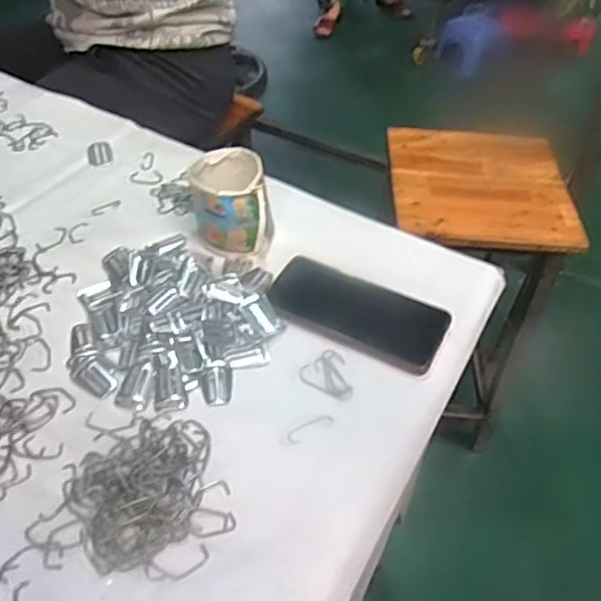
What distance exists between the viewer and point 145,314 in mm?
572

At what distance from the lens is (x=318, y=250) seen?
2.170 ft

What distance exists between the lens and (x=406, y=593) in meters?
1.11

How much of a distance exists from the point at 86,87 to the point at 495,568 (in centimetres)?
112.8

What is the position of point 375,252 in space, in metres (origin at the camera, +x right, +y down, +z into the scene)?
(0.080, -0.051, 0.660)

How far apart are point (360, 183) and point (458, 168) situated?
375mm

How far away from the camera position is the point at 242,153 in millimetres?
652

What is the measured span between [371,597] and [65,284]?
2.660 feet

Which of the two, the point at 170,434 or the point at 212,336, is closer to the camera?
the point at 170,434

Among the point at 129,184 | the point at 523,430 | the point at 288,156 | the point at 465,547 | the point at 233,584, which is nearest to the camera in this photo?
the point at 233,584

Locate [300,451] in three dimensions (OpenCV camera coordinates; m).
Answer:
(0.000, 0.120, 0.493)

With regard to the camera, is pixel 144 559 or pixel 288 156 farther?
pixel 288 156

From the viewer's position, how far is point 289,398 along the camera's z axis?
52.7cm

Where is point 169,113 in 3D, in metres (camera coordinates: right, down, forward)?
(-0.214, -0.306, 1.015)

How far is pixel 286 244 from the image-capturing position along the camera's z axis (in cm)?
66.6

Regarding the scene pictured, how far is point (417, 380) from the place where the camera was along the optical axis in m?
0.54

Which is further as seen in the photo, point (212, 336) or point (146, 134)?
point (146, 134)

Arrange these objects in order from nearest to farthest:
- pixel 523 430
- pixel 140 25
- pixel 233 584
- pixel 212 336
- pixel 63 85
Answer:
pixel 233 584 < pixel 212 336 < pixel 140 25 < pixel 63 85 < pixel 523 430

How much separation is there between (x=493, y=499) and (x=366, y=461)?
927mm

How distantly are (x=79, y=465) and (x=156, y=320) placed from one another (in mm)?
145

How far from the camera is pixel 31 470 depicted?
473mm

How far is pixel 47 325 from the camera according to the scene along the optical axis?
568mm

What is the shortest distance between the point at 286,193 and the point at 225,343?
9.21 inches
